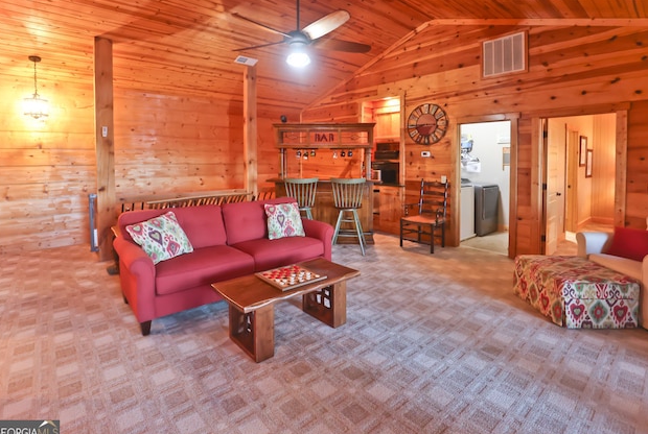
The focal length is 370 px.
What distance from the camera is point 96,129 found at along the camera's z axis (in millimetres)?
4534

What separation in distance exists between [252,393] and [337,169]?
19.4 feet

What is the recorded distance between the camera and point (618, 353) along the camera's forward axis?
2.47 metres

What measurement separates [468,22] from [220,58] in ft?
11.8

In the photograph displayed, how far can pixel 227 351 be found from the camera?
8.36 ft

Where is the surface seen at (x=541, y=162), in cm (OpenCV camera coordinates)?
(275, -69, 461)

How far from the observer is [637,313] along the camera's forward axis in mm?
2805

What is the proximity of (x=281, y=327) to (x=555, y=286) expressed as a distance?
220cm

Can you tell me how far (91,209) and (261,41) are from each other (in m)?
3.49

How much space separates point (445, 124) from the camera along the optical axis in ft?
18.2

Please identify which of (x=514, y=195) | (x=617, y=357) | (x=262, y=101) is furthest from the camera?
(x=262, y=101)

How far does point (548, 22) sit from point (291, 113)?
493cm

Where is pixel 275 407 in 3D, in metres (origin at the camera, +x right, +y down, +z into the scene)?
(-0.26, 1.02, 1.96)

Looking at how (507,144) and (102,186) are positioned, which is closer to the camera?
(102,186)

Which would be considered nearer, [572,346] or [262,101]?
[572,346]

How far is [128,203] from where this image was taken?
6046 mm

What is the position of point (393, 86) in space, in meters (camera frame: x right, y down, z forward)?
(1.18, -2.21, 6.20)

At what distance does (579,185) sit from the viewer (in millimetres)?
6567

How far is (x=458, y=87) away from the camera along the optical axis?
532cm

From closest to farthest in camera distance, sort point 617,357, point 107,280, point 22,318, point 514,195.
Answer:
point 617,357 < point 22,318 < point 107,280 < point 514,195

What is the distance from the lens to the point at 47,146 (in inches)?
213

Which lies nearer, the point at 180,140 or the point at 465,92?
the point at 465,92

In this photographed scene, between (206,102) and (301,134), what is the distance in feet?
6.36
